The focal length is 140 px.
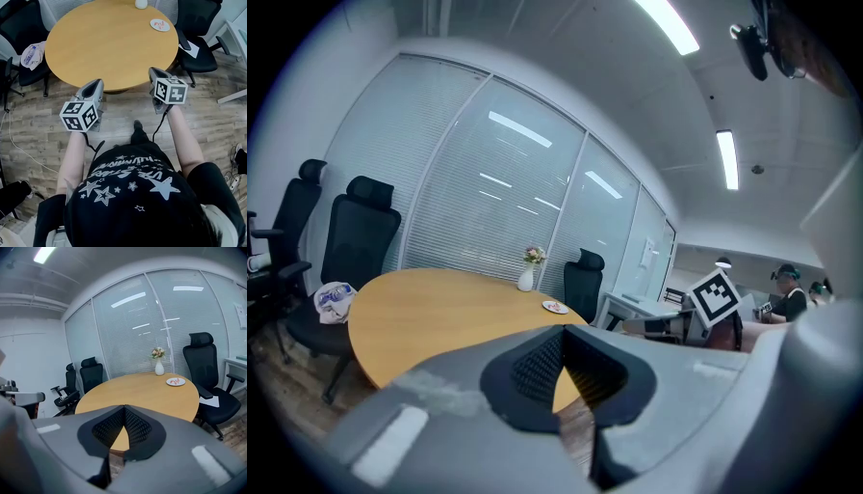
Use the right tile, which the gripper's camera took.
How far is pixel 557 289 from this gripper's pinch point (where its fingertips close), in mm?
1275

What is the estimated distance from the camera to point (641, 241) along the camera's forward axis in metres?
1.995

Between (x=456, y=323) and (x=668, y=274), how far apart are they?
3720 millimetres

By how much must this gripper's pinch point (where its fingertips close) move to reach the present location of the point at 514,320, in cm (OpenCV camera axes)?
(-17.7, 22.8, 42.1)

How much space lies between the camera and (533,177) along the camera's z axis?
3.598ft

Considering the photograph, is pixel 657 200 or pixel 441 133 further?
pixel 657 200

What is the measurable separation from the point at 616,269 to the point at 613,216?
0.665 meters

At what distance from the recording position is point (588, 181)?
1.347m

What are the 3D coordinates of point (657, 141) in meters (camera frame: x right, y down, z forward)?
(1.662, -1.812, 1.804)

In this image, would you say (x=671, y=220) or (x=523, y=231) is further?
(x=671, y=220)

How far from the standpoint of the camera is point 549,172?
115.4 cm

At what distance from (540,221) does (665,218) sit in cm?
256.4

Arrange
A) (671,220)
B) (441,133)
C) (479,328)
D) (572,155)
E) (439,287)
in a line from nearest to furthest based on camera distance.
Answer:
(479,328) → (439,287) → (441,133) → (572,155) → (671,220)

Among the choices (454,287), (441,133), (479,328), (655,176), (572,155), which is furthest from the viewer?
(655,176)

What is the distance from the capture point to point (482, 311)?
51.3 cm

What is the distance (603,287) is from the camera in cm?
167.0

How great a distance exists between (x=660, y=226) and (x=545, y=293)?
7.713 ft

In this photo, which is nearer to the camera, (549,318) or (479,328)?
(479,328)

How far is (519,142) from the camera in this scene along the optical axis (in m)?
0.989

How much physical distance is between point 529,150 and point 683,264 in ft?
14.841

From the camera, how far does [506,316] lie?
1.781 feet

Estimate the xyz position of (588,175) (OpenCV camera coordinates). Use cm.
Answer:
(30.3, -73.5, 133.9)

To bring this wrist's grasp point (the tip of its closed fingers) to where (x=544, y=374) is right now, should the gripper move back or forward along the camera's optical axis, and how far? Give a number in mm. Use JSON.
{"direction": "back", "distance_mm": 35}

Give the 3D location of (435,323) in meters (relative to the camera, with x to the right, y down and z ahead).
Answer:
(-0.360, 0.219, 0.329)

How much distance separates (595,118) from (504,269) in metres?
1.884

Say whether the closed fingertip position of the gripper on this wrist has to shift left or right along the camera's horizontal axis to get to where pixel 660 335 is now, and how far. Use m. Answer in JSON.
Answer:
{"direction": "right", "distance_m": 0.159}

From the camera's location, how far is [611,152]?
4.778 ft
